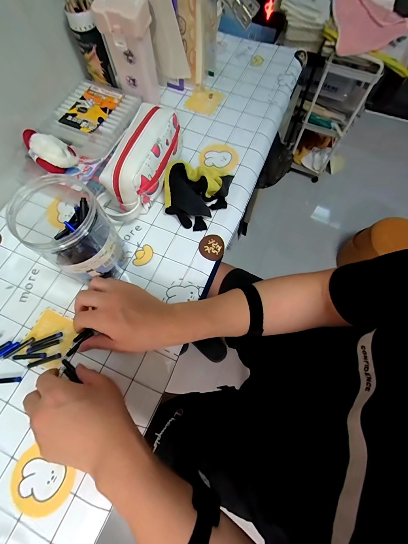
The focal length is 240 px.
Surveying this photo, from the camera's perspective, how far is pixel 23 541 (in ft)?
0.951

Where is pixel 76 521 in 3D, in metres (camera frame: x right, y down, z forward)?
(-0.156, 0.305, 0.298)

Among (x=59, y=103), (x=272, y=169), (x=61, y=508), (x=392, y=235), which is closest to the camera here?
(x=61, y=508)

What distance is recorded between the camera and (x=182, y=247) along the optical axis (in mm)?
434

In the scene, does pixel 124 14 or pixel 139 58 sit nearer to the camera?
pixel 124 14

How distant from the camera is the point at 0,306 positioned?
39.5cm

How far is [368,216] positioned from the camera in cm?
142.5

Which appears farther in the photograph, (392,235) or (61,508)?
(392,235)

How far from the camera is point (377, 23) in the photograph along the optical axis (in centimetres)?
95.0

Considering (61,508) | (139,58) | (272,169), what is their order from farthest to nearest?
1. (272,169)
2. (139,58)
3. (61,508)

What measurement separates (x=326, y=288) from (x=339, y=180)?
1.376m

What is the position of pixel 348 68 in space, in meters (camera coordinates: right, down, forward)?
(0.569, -0.802, 0.961)

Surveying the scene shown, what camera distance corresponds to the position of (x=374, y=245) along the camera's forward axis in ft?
3.711

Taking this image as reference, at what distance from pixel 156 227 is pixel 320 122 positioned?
117.4 cm

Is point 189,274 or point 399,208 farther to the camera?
point 399,208

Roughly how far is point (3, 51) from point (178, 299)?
487 millimetres

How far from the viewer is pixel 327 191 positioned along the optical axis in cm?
143.5

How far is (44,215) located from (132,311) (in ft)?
0.933

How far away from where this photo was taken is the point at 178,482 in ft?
0.871

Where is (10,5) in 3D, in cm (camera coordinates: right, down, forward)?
(-29.7, -40.8, 37.4)

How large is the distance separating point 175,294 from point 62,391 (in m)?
0.196

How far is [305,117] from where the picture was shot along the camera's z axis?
4.121ft

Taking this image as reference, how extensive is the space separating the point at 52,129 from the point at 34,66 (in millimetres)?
98
